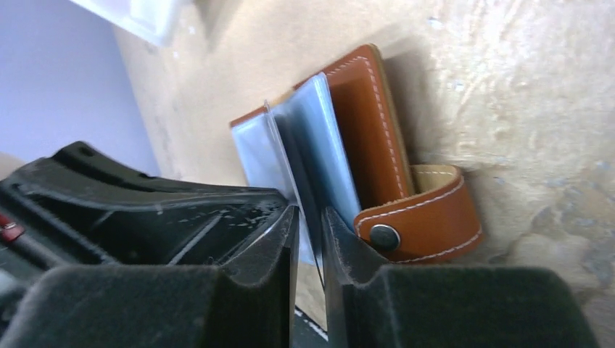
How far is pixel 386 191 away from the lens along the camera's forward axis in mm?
107

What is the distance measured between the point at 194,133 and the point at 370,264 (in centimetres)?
31.2

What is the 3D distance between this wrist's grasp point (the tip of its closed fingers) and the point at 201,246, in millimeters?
61

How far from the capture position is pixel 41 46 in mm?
585

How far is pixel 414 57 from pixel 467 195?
0.150 ft

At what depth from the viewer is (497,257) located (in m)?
0.098

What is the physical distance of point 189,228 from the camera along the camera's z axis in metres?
0.160

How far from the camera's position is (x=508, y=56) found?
3.06 inches

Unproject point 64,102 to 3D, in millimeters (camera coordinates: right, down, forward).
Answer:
(-492, -151, 614)

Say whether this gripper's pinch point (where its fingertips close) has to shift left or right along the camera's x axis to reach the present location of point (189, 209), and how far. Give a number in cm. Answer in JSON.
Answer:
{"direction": "left", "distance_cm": 6.1}

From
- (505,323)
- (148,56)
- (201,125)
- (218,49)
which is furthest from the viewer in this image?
(148,56)

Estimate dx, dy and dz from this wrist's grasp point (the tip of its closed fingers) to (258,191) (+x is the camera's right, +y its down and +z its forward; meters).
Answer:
(-0.028, -0.009, 0.022)

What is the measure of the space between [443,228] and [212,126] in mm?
245

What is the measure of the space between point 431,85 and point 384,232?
4.8 cm

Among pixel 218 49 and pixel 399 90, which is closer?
pixel 399 90

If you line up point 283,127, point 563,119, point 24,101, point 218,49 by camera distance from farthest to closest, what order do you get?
point 24,101
point 218,49
point 283,127
point 563,119

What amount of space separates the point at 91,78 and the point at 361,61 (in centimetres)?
72.7

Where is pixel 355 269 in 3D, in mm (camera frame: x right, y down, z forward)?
(10, 22, 76)

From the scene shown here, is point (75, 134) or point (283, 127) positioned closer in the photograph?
point (283, 127)

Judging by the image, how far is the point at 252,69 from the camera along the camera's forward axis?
189 mm

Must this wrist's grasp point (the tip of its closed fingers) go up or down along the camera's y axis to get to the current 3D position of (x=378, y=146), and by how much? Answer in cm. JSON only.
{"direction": "up", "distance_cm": 2.6}

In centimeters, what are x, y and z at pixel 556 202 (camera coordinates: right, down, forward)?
(6.2, 0.6, 7.9)

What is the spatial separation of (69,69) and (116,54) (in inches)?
3.60

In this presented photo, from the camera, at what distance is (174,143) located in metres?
0.458

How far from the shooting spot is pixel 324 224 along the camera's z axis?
5.01 inches

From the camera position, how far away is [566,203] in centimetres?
7.8

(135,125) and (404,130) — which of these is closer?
(404,130)
